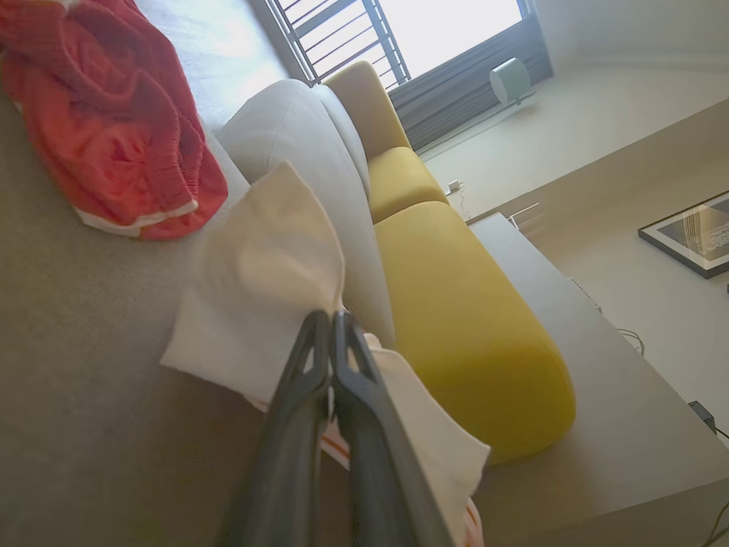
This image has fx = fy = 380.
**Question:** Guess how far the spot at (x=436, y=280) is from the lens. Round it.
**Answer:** It's about 117 cm away.

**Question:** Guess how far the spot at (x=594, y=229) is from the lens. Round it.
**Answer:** It's about 198 cm away.

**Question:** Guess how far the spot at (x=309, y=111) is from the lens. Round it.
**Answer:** It's about 115 cm away.

